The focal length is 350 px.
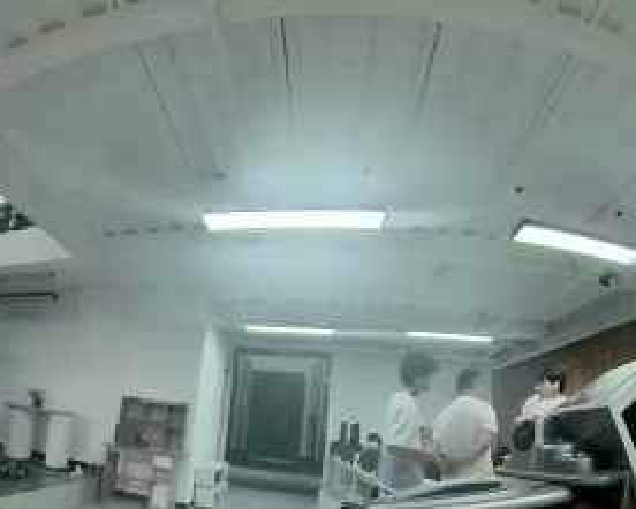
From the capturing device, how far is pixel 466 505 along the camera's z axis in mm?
137

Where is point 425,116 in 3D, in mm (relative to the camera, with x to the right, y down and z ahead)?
(657, -831, 2288)

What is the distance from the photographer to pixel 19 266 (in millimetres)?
3095

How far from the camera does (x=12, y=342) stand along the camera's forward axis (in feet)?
11.855

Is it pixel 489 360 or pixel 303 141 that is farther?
pixel 489 360

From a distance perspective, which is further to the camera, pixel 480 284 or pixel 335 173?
pixel 480 284

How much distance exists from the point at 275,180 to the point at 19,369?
167.33 inches

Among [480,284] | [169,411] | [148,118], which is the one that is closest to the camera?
[148,118]

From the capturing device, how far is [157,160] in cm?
243.3

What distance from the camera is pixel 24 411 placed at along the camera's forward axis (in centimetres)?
294.7

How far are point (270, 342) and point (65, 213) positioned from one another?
4.689m

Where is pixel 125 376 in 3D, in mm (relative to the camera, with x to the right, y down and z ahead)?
(-2324, 1425, 3668)

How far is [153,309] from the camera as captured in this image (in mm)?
4151

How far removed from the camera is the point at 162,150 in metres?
2.370

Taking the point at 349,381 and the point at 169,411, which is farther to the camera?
the point at 349,381

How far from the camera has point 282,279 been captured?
4.317m

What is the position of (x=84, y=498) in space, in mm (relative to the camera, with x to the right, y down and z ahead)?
(-2353, 2515, 2457)

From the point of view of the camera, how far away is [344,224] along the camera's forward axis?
255.9 centimetres

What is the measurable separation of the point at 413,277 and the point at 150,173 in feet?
9.786

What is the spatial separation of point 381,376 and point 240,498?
10.998 feet

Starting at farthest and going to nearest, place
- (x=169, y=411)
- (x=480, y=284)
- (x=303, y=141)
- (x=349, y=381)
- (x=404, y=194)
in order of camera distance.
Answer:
(x=349, y=381) > (x=480, y=284) > (x=169, y=411) > (x=404, y=194) > (x=303, y=141)

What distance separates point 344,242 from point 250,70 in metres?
1.952

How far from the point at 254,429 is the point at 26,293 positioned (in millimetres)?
4636
